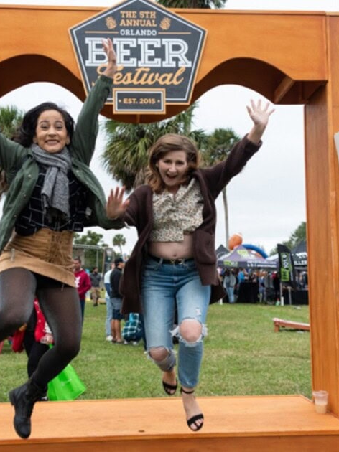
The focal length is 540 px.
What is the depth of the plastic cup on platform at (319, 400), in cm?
468.8
